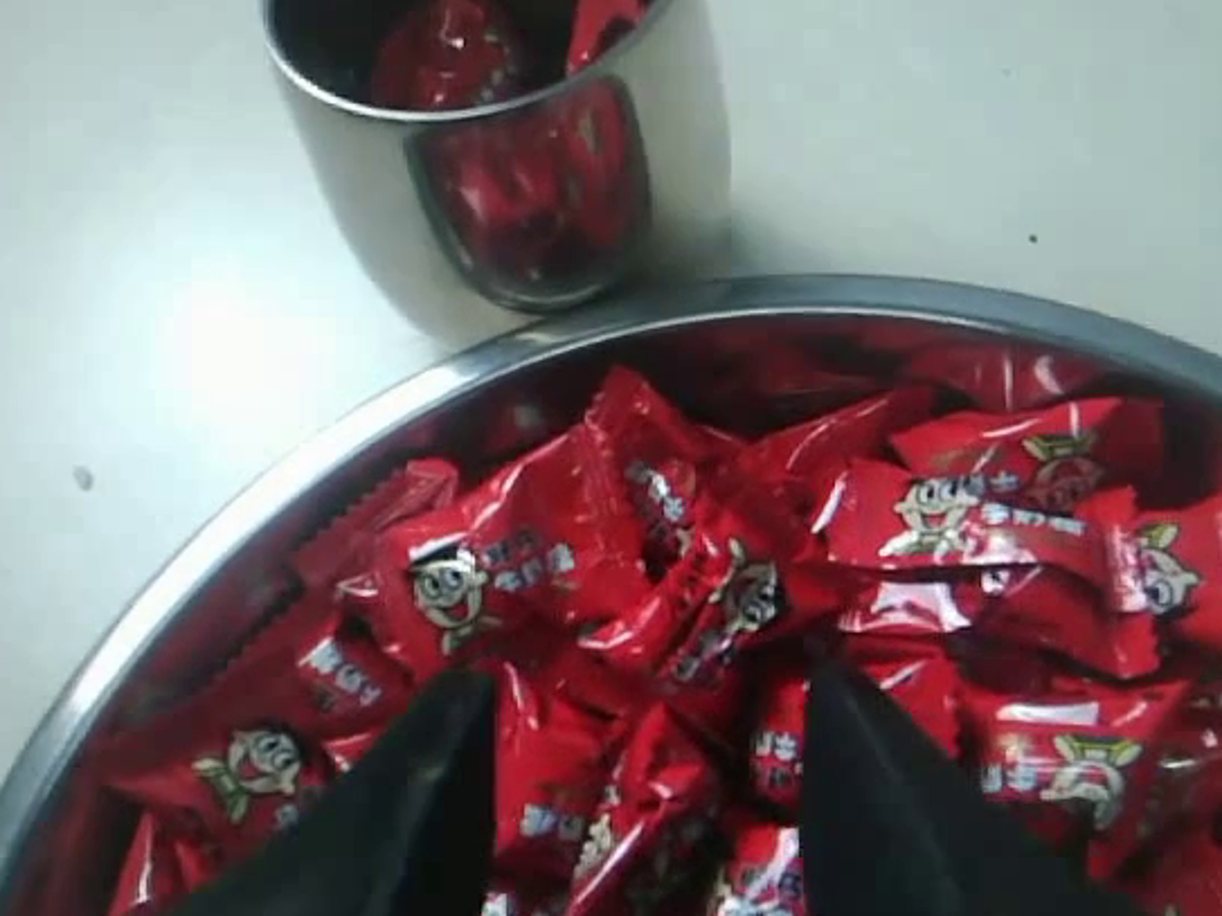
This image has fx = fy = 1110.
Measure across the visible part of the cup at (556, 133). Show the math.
True size ≈ 7.5 cm
Edge pixels: (300, 133), (728, 133)
Apparent size = 728 − 300 = 428 px
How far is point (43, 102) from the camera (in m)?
0.283
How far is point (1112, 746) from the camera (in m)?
0.144
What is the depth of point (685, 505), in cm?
17.4
